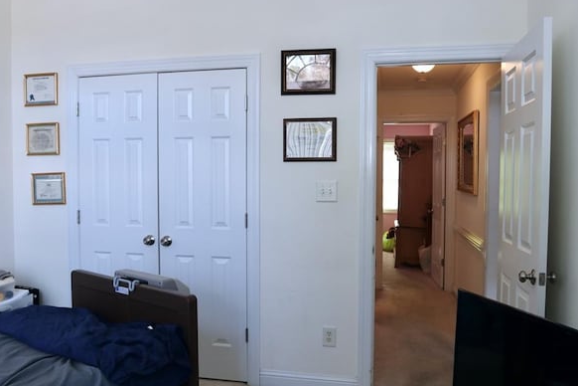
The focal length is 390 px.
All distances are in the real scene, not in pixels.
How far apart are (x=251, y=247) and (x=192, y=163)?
26.5 inches

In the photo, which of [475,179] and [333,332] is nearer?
[333,332]

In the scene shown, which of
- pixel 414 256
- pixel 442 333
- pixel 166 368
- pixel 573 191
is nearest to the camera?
pixel 166 368

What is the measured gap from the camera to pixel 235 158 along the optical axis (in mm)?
2499

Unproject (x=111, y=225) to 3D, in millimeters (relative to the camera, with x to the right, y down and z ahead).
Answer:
(-1232, 225, 2683)

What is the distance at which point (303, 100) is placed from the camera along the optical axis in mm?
2425

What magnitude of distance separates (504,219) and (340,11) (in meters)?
1.54

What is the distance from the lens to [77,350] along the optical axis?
142 centimetres

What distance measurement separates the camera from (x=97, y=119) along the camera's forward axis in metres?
2.68

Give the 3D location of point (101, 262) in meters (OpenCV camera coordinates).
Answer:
(-1.32, 0.49, 2.71)

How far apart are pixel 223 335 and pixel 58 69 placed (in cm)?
218

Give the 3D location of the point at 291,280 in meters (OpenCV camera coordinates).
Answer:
(0.02, 0.55, 2.46)

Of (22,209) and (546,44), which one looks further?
(22,209)

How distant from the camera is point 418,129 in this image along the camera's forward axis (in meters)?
7.33

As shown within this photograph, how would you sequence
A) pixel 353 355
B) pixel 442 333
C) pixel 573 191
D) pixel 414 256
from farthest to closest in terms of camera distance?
pixel 414 256, pixel 442 333, pixel 353 355, pixel 573 191

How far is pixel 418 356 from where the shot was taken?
2929 mm

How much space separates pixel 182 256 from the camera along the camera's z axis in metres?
2.58

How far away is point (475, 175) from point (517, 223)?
1.93 meters

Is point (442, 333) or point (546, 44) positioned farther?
point (442, 333)

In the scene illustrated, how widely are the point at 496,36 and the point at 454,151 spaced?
264 cm

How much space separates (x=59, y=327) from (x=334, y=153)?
166 cm

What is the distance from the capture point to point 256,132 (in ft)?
8.05

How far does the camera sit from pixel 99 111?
2.67 meters
